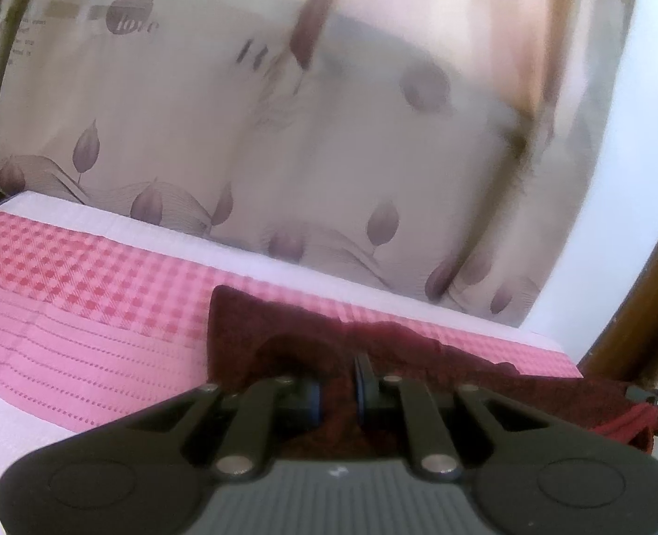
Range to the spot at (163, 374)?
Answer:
Approx. 0.289 metres
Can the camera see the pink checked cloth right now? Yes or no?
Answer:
Yes
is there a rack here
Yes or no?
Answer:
No
